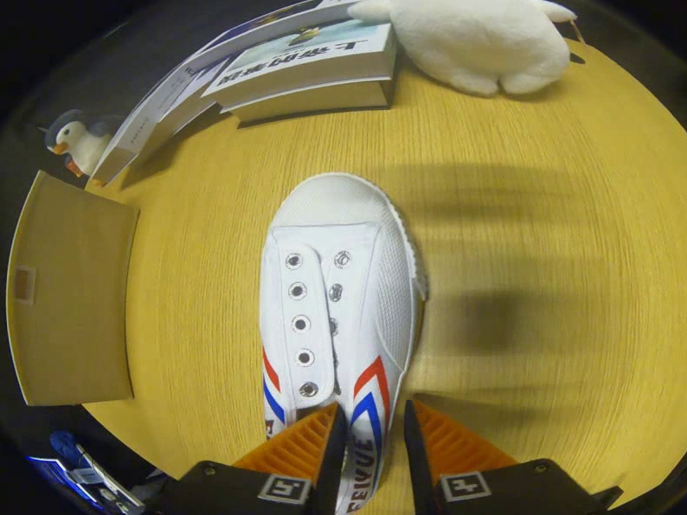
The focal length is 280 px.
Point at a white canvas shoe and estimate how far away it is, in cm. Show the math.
Pixel: (333, 317)
Endpoints: (264, 349), (414, 349)
Apparent span = 414 - 264 = 150 px
Actual span ≈ 7.7 cm
Depth = focal length * actual span / apparent span = 280 * 7.7 / 150 = 14.4 cm
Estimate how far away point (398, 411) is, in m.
0.16
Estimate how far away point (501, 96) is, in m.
0.17
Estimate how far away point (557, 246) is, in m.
0.15
